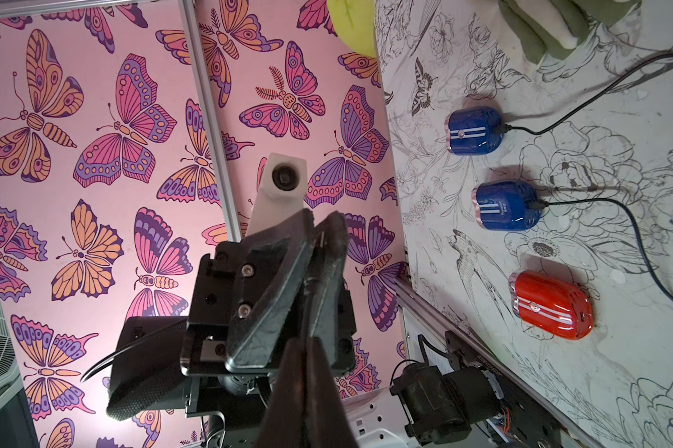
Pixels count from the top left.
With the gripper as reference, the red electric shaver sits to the right.
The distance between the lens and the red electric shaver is 27.7 centimetres.
